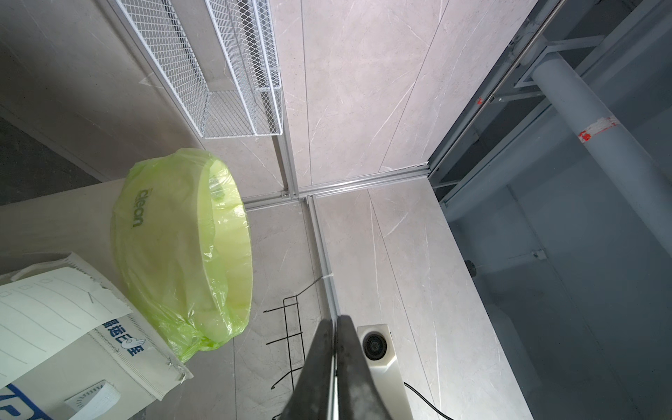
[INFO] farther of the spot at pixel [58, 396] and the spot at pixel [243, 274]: the spot at pixel [243, 274]
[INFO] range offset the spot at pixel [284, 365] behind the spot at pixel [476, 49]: 133mm
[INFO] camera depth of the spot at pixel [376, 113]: 604mm
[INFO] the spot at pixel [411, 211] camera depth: 866mm
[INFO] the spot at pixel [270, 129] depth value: 394mm
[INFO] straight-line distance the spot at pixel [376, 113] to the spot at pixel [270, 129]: 316mm
